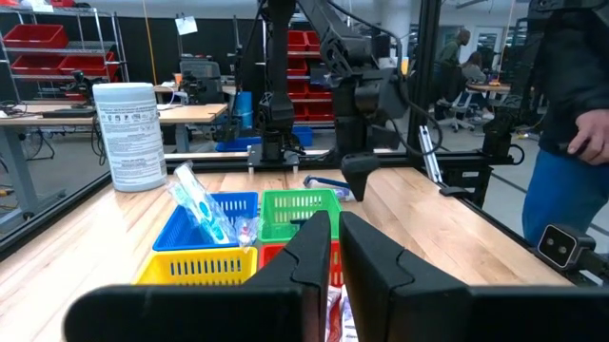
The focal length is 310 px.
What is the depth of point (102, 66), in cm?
353.2
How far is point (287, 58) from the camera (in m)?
0.68
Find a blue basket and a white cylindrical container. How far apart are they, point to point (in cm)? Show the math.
Blue basket: at (181, 237), depth ≈ 38.9 cm
White cylindrical container: at (126, 100), depth ≈ 57.4 cm
Offset across the image ≈ 28.4 cm
Depth offset = 57.4 − 38.9 = 18.5 cm
Total distance = √(offset across the image² + depth offset²) = √(28.4² + 18.5²) = 33.9 cm
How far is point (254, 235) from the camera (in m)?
0.37
